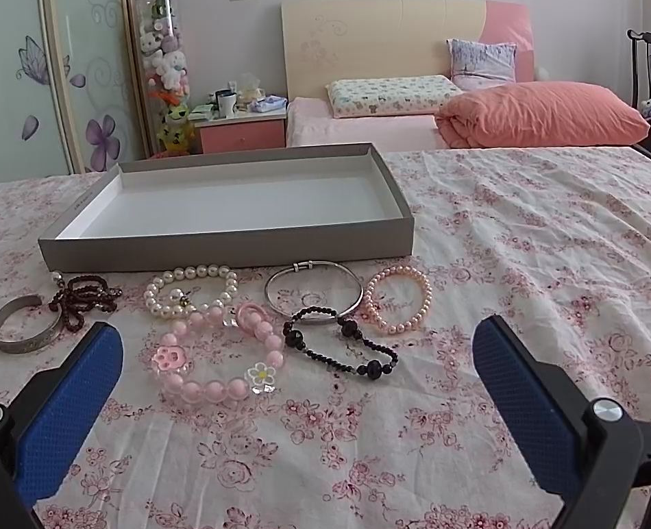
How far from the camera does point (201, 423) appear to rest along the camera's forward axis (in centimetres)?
21.0

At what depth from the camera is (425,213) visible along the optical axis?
0.41 metres

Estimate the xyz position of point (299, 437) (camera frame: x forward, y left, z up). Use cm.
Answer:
(20.4, 1.2, -8.9)

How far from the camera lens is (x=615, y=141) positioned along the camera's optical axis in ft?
3.73

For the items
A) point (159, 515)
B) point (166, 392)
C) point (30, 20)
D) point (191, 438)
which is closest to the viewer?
point (159, 515)

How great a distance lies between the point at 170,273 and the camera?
32.7 cm

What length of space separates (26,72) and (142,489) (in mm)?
1590

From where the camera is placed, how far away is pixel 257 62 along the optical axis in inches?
84.56

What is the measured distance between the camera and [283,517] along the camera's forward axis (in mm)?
164

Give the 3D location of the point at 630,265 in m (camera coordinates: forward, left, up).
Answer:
(0.294, -0.260, -0.012)

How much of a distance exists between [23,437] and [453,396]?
0.21m

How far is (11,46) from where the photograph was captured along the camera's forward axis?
1.02m

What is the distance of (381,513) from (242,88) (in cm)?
225.0

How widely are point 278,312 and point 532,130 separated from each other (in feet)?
3.85

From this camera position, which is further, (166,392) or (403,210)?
(403,210)

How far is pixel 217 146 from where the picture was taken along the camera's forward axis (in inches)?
80.42

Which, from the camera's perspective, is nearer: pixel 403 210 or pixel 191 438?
pixel 191 438

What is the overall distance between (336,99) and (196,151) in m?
0.82

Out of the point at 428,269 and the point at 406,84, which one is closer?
the point at 428,269

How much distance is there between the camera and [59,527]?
0.470 ft

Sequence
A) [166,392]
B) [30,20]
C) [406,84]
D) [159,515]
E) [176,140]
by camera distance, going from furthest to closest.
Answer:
[176,140] → [406,84] → [30,20] → [166,392] → [159,515]

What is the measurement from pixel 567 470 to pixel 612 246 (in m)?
0.34

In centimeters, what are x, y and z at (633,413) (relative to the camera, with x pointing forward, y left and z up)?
(18.2, -17.3, -9.1)
